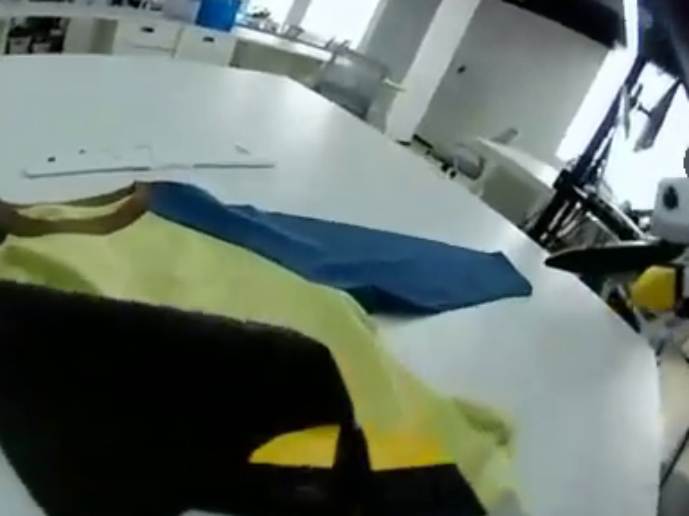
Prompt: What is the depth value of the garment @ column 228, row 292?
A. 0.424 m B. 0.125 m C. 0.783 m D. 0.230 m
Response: D. 0.230 m

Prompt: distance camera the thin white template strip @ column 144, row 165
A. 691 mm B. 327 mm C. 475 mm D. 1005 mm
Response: B. 327 mm

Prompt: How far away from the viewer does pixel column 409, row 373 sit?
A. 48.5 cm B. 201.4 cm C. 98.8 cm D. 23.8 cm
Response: D. 23.8 cm

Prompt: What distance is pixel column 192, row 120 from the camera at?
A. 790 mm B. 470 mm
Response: B. 470 mm

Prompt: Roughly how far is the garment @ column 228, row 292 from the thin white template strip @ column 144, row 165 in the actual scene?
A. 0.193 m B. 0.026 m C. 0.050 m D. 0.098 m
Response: A. 0.193 m

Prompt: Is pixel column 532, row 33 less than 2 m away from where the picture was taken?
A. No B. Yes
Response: A. No

